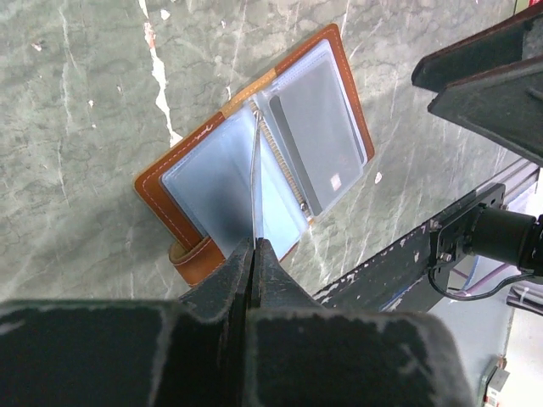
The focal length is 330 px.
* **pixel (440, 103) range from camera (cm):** 14.2
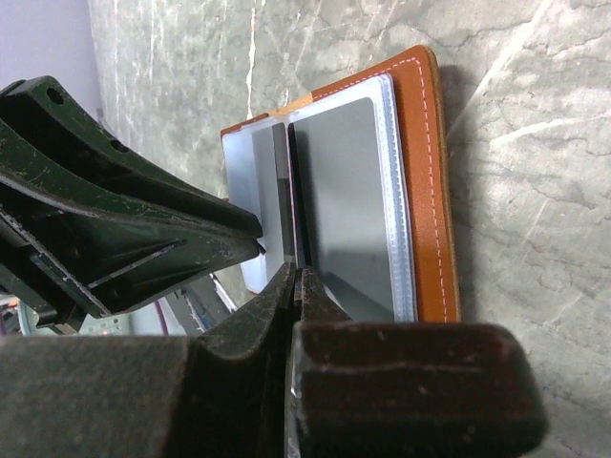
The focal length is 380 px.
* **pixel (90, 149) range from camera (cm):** 17.0
